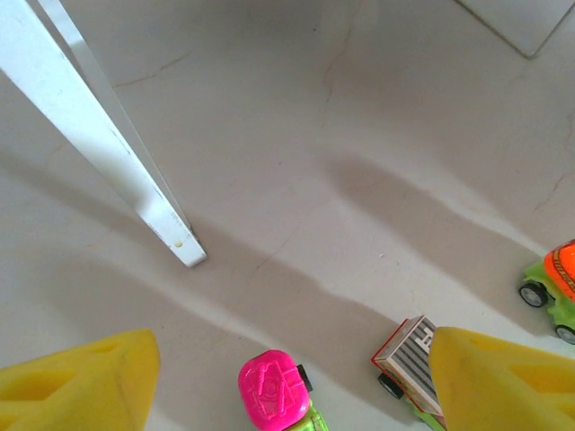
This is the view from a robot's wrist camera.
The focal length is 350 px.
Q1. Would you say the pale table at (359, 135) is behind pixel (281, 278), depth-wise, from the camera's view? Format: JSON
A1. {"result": true}

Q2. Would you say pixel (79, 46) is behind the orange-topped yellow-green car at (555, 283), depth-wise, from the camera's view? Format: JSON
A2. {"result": true}

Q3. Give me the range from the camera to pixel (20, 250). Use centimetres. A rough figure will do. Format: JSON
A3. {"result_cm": 20}

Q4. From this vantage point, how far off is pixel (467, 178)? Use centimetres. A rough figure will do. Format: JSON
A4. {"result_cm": 22}

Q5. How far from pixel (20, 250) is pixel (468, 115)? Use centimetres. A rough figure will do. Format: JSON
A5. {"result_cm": 29}

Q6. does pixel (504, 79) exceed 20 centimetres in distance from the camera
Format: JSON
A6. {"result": true}

